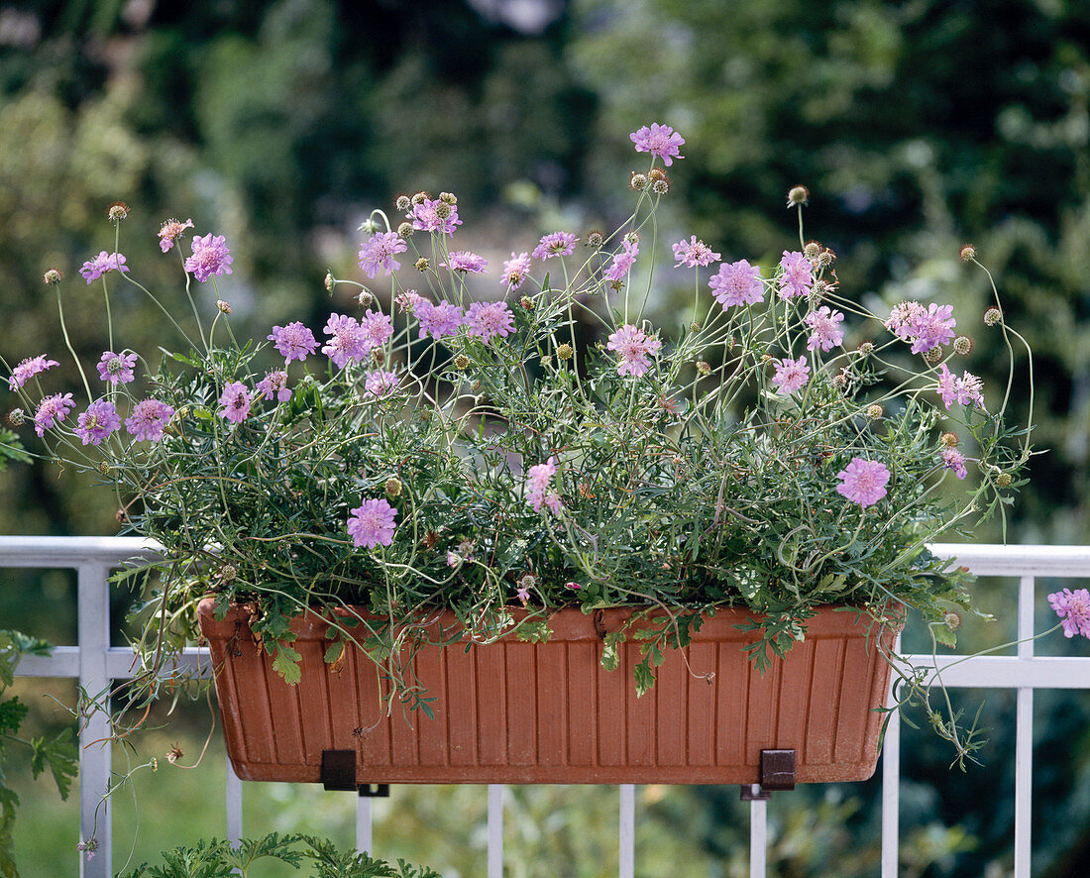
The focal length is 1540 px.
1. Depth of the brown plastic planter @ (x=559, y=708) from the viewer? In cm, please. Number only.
132.4
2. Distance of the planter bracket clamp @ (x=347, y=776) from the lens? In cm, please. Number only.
133.5
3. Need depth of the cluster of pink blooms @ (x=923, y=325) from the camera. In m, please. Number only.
1.269
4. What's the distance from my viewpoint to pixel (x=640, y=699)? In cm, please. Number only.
132.4
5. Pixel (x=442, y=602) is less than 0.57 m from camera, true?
Nope.
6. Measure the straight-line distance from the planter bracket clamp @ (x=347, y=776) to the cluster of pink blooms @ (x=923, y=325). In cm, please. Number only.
62.2
